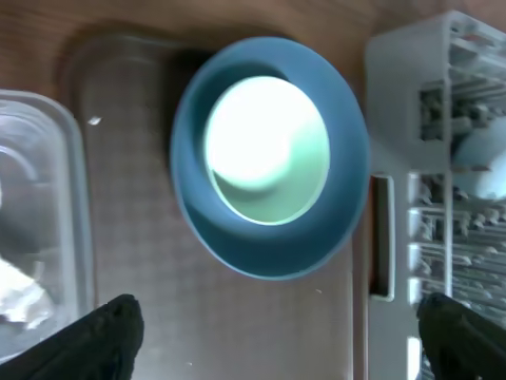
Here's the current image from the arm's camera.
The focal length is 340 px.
<question>What is the brown tray at <237, 327>'s position relative to the fingertips, in the tool frame? Tell me briefly.</question>
<answer>Should be 0.039 meters to the left, 0.187 meters down and 0.163 meters forward.</answer>
